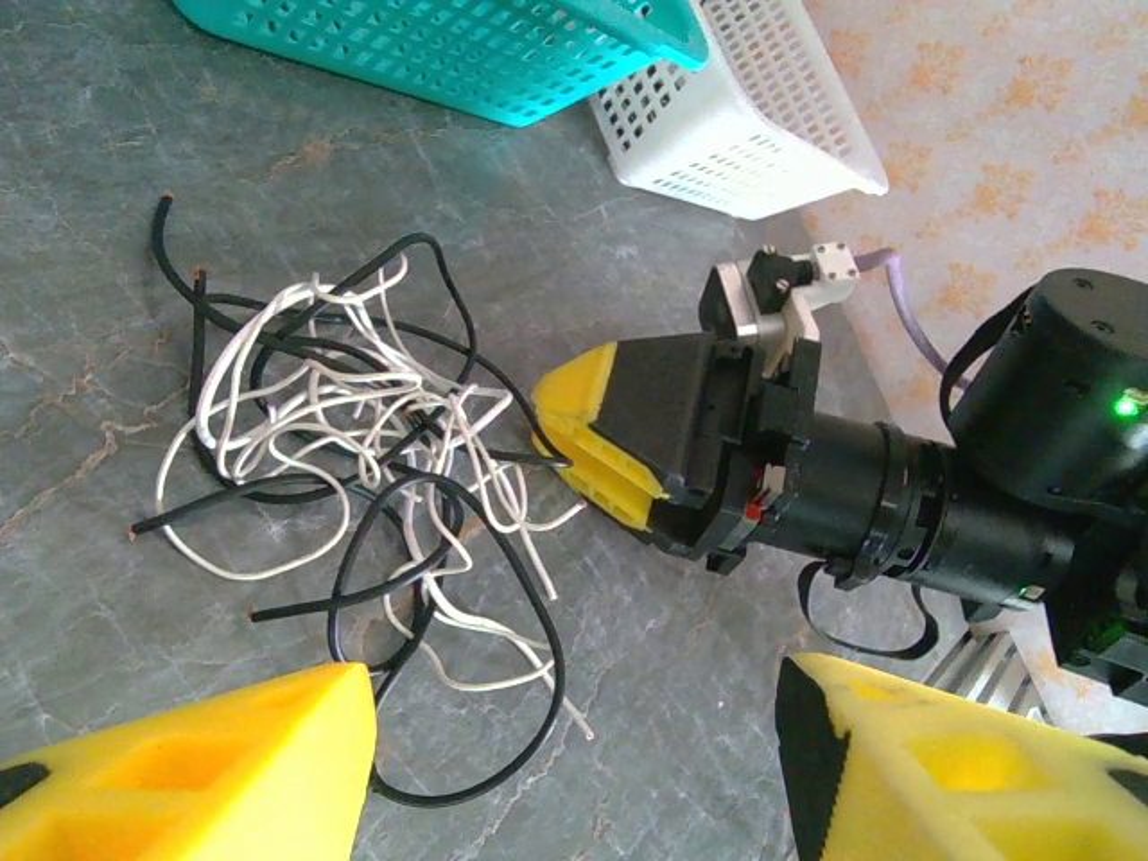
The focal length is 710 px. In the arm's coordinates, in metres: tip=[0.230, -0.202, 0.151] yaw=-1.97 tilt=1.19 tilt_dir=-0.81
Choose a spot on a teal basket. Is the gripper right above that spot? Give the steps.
Teal basket: at (504, 61)
Where the gripper would land: (192, 781)
Gap right in the picture ≈ 0.037 m
Gap up in the picture ≈ 0.297 m
Picture right, in the arm's axes = (cos(yaw), sin(yaw)) = (cos(-1.97), sin(-1.97)) = (-0.389, -0.921)
Picture up, in the arm's axes = (-sin(yaw), cos(yaw)) = (0.921, -0.389)
Move = gap right × picture right + gap up × picture up = 0.037 × (-0.389, -0.921) + 0.297 × (0.921, -0.389) = (0.259, -0.150) m
Goal = tip + move = (0.230, -0.202) + (0.259, -0.150) = (0.489, -0.352) m
Distance to move = √(0.259² + (-0.150)²) = 0.299 m
Lined up (within 0.02 m)? 0.299 ≥ 0.02, so no
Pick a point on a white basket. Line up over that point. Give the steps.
White basket: at (756, 135)
Where the gripper would land: (192, 781)
Gap right in the picture ≈ 0.175 m
Gap up in the picture ≈ 0.328 m
Picture right, in the arm's axes = (cos(yaw), sin(yaw)) = (cos(-1.97), sin(-1.97)) = (-0.389, -0.921)
Picture up, in the arm's axes = (-sin(yaw), cos(yaw)) = (0.921, -0.389)
Move = gap right × picture right + gap up × picture up = 0.175 × (-0.389, -0.921) + 0.328 × (0.921, -0.389) = (0.234, -0.289) m
Goal = tip + move = (0.230, -0.202) + (0.234, -0.289) = (0.464, -0.491) m
Distance to move = √(0.234² + (-0.289)²) = 0.372 m
Lined up before moving (within 0.02 m)? 0.372 ≥ 0.02, so no
